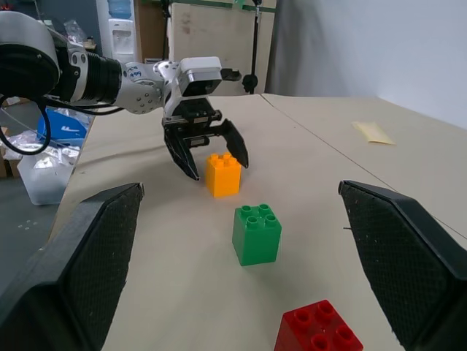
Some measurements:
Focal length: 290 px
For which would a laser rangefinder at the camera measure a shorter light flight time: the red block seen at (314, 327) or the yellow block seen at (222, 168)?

the red block

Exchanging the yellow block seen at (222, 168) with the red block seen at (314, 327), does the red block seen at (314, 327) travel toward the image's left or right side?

left

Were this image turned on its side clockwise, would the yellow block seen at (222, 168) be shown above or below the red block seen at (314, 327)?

above

